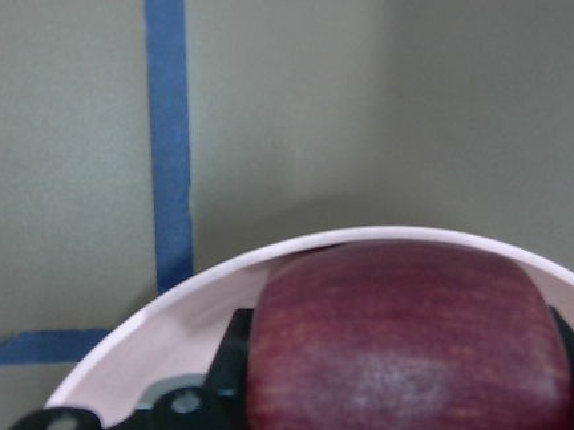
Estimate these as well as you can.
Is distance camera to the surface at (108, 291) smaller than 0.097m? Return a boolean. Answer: false
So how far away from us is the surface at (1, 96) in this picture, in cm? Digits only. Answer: 16
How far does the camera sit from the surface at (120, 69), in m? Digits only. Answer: 0.16
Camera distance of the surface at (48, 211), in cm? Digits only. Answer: 17
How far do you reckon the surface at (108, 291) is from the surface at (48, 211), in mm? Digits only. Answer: 27
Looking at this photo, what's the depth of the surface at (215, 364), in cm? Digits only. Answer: 13
